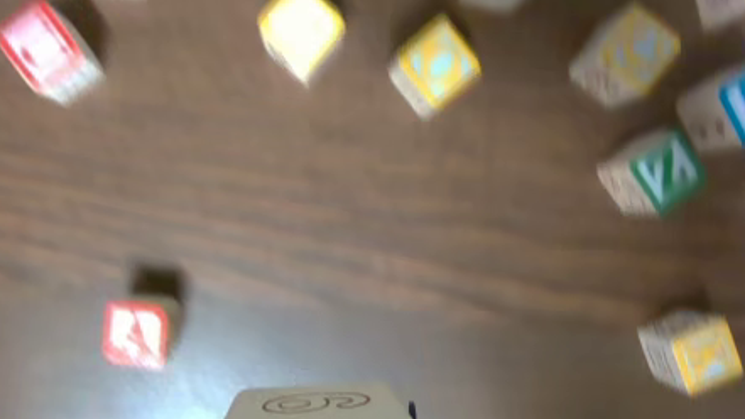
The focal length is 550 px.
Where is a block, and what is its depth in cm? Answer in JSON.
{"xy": [435, 71], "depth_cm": 26.0}
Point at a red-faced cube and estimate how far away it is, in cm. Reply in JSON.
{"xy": [41, 43], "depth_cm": 25.8}
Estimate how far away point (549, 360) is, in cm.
31.2
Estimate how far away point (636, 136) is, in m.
0.29
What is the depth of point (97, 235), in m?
0.30
